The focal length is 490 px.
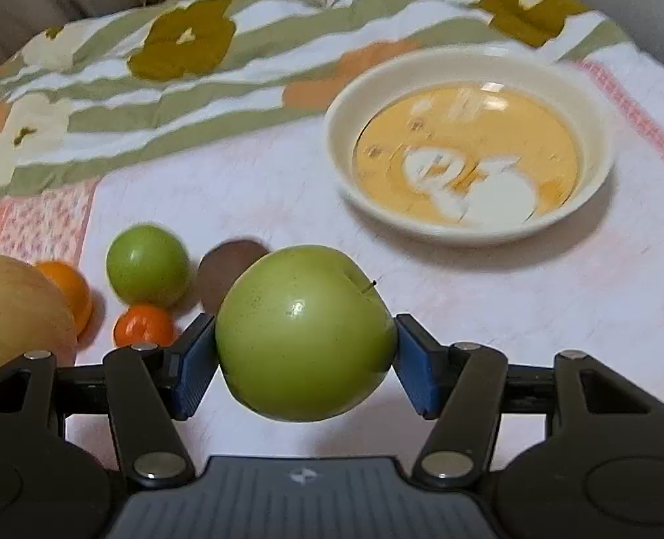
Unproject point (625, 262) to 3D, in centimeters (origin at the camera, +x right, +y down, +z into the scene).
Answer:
(17.5, 0.1, 25.4)

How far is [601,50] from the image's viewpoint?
58.6cm

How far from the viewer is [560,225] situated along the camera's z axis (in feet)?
0.916

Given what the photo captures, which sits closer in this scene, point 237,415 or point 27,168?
point 237,415

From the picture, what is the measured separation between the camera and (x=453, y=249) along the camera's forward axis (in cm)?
28.5

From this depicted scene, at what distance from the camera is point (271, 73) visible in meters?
0.774

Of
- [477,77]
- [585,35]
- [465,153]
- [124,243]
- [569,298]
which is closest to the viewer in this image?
[569,298]

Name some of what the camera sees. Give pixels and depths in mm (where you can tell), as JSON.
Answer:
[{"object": "smaller green fruit", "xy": [149, 264], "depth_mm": 269}, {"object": "green apple", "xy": [305, 333], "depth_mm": 117}, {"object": "striped floral quilt", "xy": [229, 21], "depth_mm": 836}, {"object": "cream bowl", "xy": [596, 133], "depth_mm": 284}, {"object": "brown fruit", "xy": [226, 270]}]

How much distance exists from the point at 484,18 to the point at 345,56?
0.263 m

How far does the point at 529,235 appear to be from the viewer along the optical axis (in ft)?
0.917

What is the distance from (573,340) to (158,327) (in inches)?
8.82

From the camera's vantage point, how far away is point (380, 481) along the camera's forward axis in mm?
59

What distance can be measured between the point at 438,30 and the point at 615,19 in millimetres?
551

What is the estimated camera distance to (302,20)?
2.594 feet

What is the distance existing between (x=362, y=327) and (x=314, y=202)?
21.9cm

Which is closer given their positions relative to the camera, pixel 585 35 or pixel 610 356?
pixel 610 356

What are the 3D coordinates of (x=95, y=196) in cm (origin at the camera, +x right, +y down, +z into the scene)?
(-20.2, -5.9, 38.1)

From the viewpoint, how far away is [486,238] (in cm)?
24.9
